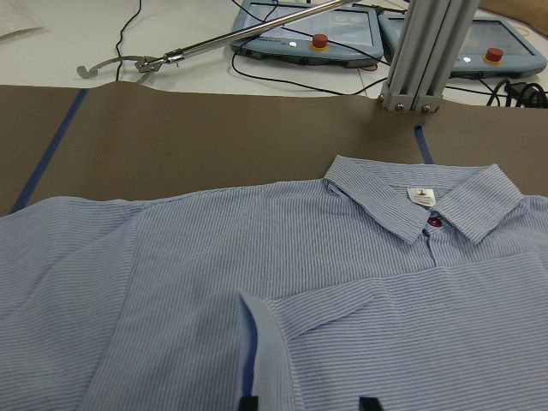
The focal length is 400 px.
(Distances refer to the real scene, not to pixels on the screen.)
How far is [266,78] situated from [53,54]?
399 millimetres

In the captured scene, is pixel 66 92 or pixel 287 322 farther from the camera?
pixel 66 92

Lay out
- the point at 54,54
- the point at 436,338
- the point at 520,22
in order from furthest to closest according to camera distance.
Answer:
1. the point at 520,22
2. the point at 54,54
3. the point at 436,338

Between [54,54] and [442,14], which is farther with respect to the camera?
[54,54]

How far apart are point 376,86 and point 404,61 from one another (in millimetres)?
307

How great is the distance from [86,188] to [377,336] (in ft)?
0.94

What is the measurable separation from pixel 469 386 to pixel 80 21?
0.93 metres

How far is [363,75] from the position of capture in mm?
755

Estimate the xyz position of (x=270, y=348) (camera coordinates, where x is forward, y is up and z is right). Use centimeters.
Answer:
(26.6, -9.7, -0.3)

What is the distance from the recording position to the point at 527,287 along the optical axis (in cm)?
32.5

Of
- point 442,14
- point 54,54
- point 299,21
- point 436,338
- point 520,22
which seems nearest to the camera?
point 436,338

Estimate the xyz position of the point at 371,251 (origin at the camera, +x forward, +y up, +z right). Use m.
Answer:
(0.341, -0.041, 0.083)

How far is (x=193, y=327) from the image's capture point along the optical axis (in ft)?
0.93

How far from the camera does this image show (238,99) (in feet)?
1.59

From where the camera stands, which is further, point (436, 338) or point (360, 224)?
point (360, 224)

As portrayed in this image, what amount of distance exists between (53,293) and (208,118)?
24.8 cm

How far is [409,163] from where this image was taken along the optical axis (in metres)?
0.42

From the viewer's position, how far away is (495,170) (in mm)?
403

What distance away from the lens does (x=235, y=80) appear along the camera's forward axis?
71.3cm

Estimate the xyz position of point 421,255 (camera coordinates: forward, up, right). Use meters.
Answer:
(0.341, -0.044, 0.126)

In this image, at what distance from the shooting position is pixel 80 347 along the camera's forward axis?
0.883 feet

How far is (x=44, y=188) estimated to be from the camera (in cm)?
36.7

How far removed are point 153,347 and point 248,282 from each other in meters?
0.08
